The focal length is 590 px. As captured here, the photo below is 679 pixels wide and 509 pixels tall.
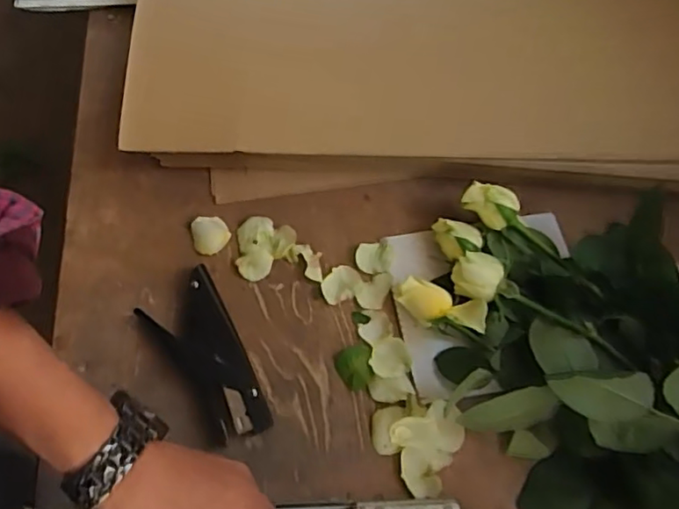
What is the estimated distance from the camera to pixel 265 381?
53.2 centimetres

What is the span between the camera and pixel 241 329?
0.546 m

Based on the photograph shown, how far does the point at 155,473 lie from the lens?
1.082 feet

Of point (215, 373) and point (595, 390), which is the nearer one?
point (595, 390)

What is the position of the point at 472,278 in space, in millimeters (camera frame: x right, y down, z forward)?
(113, 19, 528)

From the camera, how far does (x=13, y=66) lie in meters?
1.403

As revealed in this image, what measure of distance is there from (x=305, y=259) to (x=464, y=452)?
0.691ft

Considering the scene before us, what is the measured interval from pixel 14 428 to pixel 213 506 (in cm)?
11.7

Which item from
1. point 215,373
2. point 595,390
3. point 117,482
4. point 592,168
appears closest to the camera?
point 117,482

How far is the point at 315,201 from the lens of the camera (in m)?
0.592

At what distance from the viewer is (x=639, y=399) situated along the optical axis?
0.466m

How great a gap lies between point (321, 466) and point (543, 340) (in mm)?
211

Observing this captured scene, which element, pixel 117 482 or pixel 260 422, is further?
pixel 260 422

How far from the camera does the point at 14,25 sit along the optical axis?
4.670 feet

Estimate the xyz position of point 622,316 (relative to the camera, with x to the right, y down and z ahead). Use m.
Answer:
(0.231, 0.049, 0.521)

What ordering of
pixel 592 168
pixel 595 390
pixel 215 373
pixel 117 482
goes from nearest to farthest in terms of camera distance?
pixel 117 482 → pixel 595 390 → pixel 215 373 → pixel 592 168

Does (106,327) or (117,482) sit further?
(106,327)

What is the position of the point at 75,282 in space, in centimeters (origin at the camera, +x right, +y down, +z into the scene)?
(-25.2, 2.7, 54.2)

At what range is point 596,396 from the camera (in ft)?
1.527

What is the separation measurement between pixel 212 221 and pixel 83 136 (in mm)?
171

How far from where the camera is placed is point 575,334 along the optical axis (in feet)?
1.696

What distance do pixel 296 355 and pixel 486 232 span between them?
20.6 centimetres

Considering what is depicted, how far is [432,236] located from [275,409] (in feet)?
0.712
